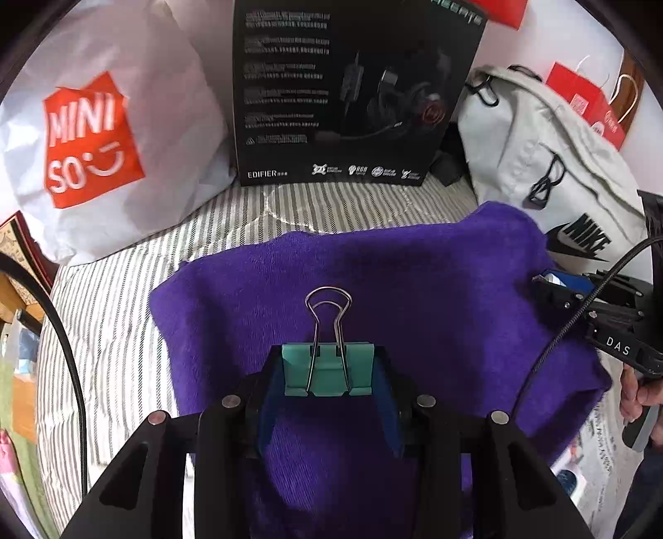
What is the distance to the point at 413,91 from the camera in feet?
0.552

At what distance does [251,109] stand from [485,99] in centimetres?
26.3

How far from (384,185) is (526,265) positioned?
7.24 inches

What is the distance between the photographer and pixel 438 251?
7.58 inches

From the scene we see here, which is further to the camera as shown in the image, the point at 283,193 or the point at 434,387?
the point at 283,193

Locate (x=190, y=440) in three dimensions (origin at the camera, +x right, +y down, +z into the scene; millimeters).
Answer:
(-44, 48, 62)

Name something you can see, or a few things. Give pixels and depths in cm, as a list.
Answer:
- striped bed (124,299): 15.9 cm
- teal binder clip (327,368): 11.1 cm

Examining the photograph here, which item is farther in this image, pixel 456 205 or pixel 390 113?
pixel 456 205

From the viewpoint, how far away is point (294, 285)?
16.2 centimetres

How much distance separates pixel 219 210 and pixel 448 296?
0.217 metres

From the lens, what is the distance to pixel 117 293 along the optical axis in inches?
6.32

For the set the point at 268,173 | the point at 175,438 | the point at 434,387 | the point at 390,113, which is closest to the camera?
the point at 175,438

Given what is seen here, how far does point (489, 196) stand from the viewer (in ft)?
0.822

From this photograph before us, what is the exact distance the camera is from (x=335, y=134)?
0.670 ft

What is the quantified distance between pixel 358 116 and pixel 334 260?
0.139m

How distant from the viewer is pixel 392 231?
17.5cm

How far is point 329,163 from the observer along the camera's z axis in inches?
9.17

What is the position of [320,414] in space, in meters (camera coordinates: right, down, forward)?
(-0.005, 0.073, 0.135)
